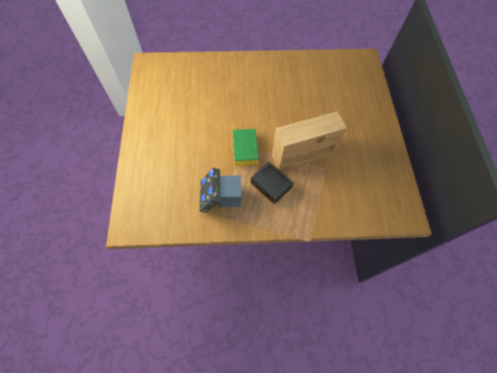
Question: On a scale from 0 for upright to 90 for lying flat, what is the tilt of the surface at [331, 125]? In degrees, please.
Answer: approx. 90°

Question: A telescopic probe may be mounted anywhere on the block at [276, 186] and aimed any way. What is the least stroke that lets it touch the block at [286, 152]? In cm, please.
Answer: approx. 1.4 centimetres

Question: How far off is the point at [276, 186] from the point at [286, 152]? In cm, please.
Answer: approx. 10.3 centimetres

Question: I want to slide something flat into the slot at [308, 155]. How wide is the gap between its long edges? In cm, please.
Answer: approx. 4.8 centimetres

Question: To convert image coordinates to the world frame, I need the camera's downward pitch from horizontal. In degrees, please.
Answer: approx. 65°

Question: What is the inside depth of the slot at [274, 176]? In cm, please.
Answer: approx. 0.7 centimetres

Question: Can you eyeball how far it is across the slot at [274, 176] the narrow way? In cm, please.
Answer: approx. 3.5 centimetres

